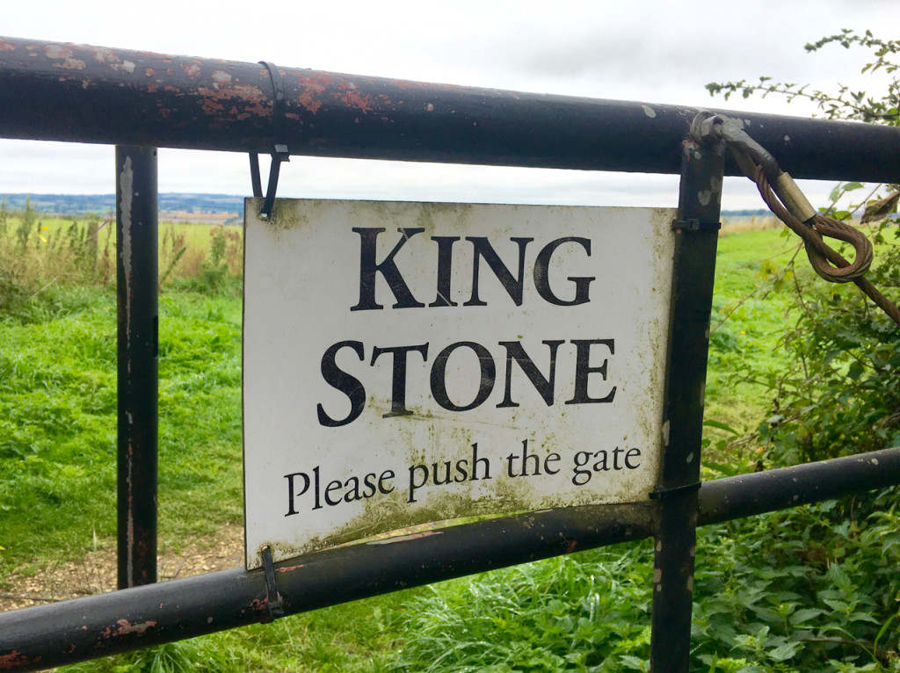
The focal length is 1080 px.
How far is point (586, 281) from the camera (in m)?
0.73
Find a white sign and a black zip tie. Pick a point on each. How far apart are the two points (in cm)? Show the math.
White sign: pixel (446, 365), depth: about 70.0 cm
Black zip tie: pixel (277, 144), depth: about 63.7 cm
Difference in the image plane: about 16.5 cm
Depth difference = 70.0 - 63.7 = 6.3 cm
Straight-line distance = sqrt(difference in the image plane^2 + depth difference^2) = sqrt(16.5^2 + 6.3^2) = 17.7 cm
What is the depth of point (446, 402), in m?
0.70
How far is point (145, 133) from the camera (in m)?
0.61
